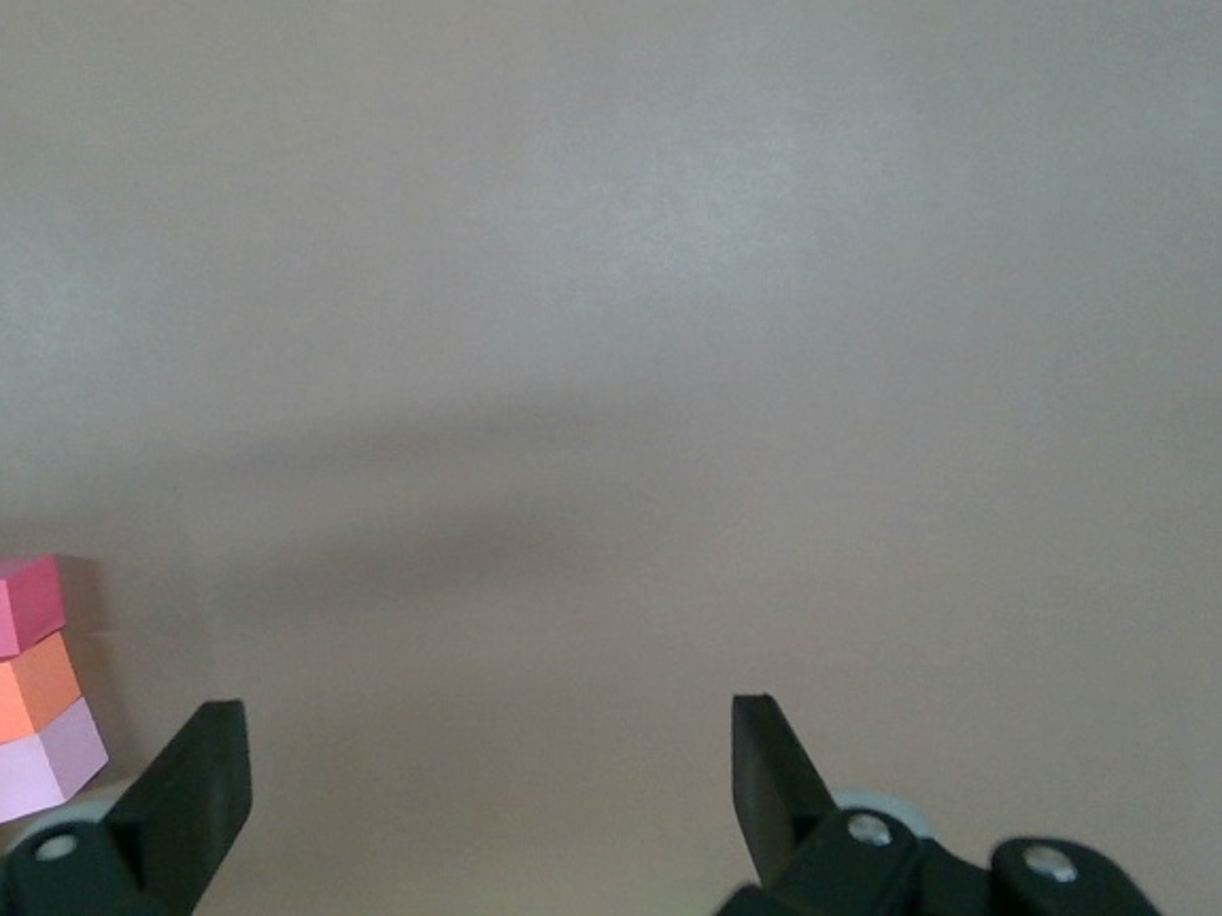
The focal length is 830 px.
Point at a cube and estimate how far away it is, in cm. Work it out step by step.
Location: (24, 776)
Edges: (25, 738), (58, 805)
Size in pixels = sqrt((58 - 25)^2 + (805 - 738)^2) = 75 px
Real size: about 5.8 cm
Distance from the camera = focal length * real size / size in pixels = 830 * 5.8 / 75 = 64.2 cm
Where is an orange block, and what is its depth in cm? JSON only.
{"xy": [1, 702], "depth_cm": 60.9}
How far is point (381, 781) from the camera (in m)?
0.67
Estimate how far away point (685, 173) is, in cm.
60.1
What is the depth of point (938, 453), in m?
0.62
